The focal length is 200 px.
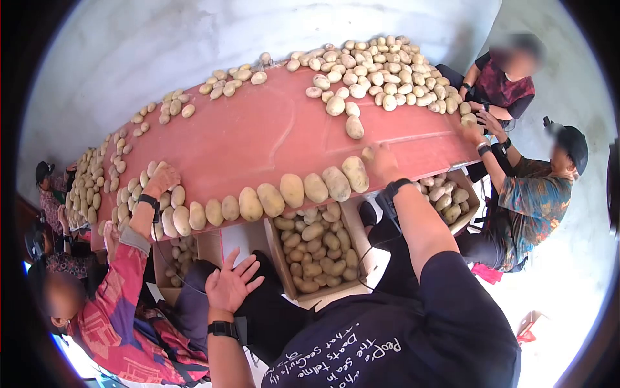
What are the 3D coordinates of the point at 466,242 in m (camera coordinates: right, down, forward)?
(0.467, 0.171, 0.494)

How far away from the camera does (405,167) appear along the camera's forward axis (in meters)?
0.614

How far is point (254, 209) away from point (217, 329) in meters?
0.324

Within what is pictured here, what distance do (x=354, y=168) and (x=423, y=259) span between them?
1.019ft

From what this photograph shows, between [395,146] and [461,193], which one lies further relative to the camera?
[461,193]

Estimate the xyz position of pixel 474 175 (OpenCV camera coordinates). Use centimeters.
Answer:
(85.7, -7.6, 86.4)

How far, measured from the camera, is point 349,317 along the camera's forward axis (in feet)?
0.928

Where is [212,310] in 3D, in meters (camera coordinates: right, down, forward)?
(-0.234, 0.263, 0.326)

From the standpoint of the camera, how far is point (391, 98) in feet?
2.223

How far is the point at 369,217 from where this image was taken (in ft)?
2.868

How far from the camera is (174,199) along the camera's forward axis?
20.04 inches

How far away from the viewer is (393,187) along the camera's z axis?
0.437 metres

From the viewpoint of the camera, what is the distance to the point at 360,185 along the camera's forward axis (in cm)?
53.5

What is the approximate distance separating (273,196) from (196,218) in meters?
0.240

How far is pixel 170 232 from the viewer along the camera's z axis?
47.7cm

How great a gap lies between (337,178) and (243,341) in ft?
1.511

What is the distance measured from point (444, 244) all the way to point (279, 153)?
52.5cm

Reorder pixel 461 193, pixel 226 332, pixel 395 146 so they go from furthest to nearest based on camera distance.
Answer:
pixel 461 193 → pixel 395 146 → pixel 226 332

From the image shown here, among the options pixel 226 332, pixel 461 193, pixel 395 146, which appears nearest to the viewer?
pixel 226 332

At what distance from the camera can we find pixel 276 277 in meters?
0.749

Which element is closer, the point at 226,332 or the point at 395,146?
the point at 226,332

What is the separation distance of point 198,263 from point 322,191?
17.42 inches
